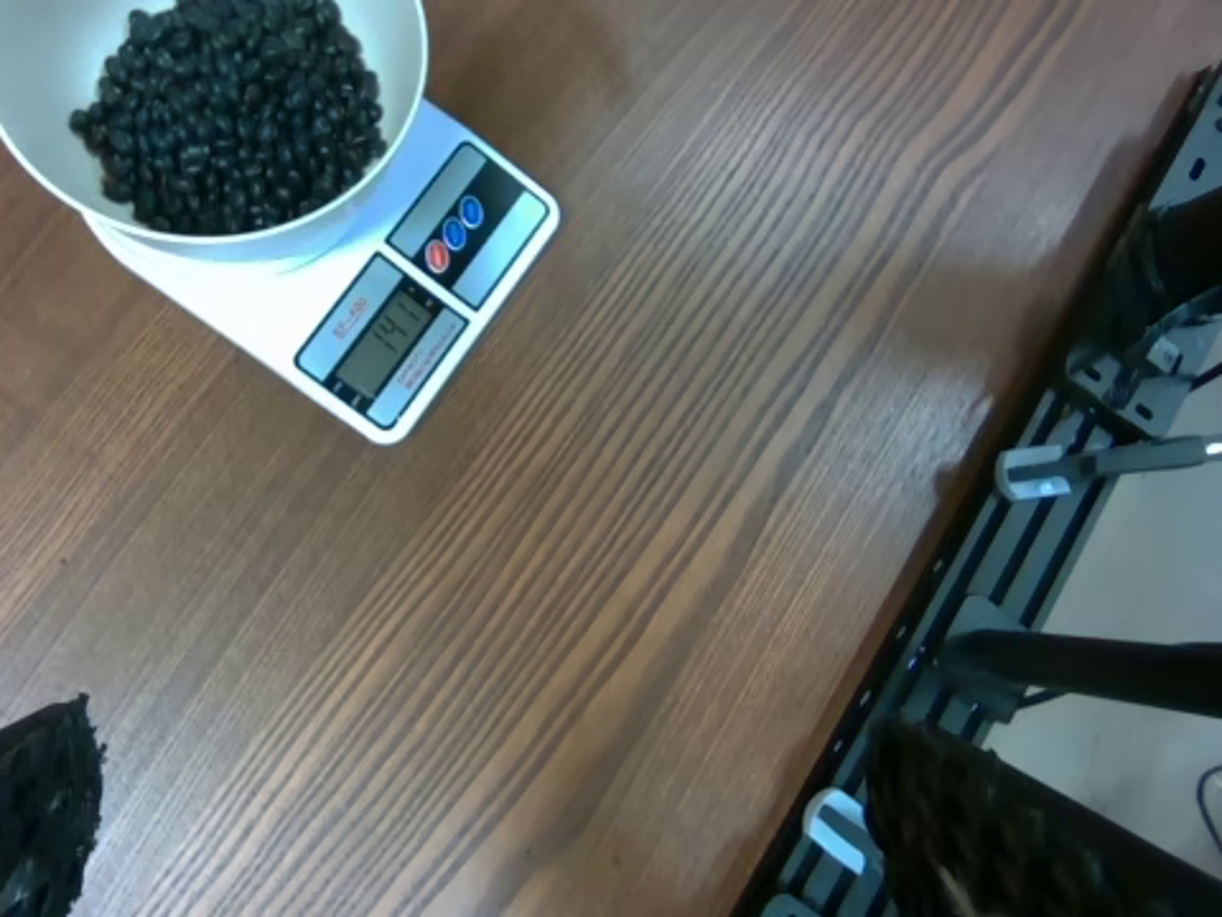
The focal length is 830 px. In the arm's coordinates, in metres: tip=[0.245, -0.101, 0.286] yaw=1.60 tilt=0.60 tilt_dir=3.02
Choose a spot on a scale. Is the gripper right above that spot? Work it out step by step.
Scale: at (268, 301)
Going straight down, the gripper lands at: (430, 618)
Gap right in the image ≈ -0.078 m
Gap up in the image ≈ 0.143 m
Image right, in the arm's axes = (cos(yaw), sin(yaw)) = (cos(1.60), sin(1.60)) = (-0.029, 1.000)
Image up, in the arm's axes = (-sin(yaw), cos(yaw)) = (-1.000, -0.029)
Move = gap right × image right + gap up × image up = -0.078 × (-0.029, 1.000) + 0.143 × (-1.000, -0.029) = (-0.141, -0.082) m
New position = tip + move = (0.245, -0.101) + (-0.141, -0.082) = (0.104, -0.183) m
Distance to move = √((-0.141)² + (-0.082)²) = 0.163 m
Lined up (within 0.02 m)? 0.163 ≥ 0.02, so no
